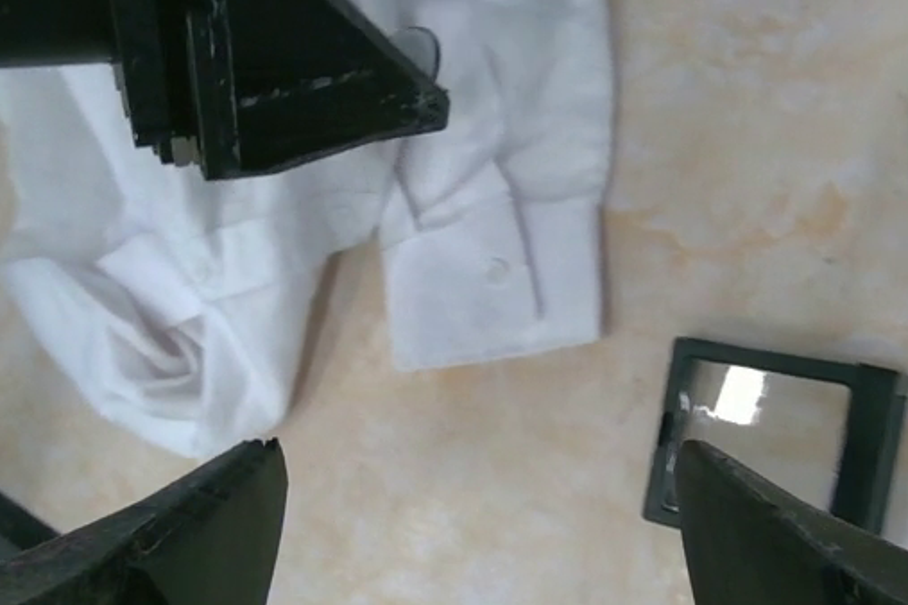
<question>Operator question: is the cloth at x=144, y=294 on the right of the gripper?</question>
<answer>No.</answer>
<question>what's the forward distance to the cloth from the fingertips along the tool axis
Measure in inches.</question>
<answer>7.3 in.</answer>
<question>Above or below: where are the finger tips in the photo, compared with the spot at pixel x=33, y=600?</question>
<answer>Above.</answer>
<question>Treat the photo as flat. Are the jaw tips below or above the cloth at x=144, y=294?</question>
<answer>Below.</answer>
